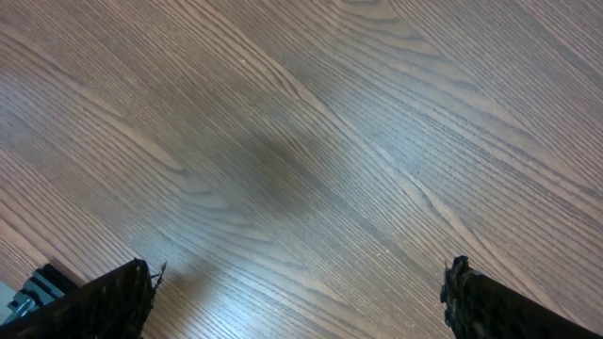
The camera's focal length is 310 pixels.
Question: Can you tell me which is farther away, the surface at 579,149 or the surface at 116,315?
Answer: the surface at 579,149

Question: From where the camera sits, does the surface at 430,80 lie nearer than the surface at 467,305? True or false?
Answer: false

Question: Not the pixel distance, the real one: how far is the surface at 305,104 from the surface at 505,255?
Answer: ~0.292m

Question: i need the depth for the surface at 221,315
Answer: ~0.374m

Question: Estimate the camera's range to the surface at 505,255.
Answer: ~0.354m

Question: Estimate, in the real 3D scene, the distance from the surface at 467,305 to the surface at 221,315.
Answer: ~0.352m

